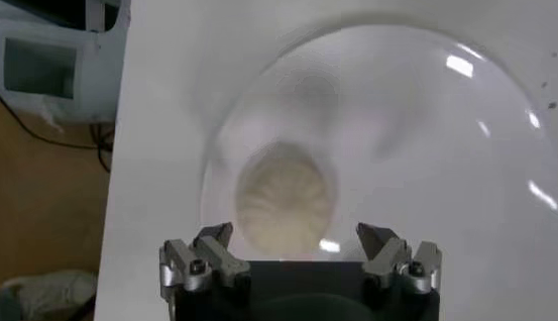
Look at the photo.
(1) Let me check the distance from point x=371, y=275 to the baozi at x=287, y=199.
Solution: The estimated distance from the baozi at x=287, y=199 to point x=371, y=275 is 15.2 centimeters.
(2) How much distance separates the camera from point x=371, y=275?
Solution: The z-distance from the camera to point x=371, y=275 is 15.2 centimeters.
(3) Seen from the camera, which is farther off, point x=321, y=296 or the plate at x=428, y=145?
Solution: Comparing the plate at x=428, y=145 and point x=321, y=296, the more distant object is the plate at x=428, y=145.
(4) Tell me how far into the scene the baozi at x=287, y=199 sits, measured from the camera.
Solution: The camera's distance to the baozi at x=287, y=199 comes out to 29.9 centimeters.
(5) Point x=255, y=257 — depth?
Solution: In camera coordinates, point x=255, y=257 has a depth of 29.7 centimeters.
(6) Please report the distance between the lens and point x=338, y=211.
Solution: The camera is separated from point x=338, y=211 by 30.3 centimeters.
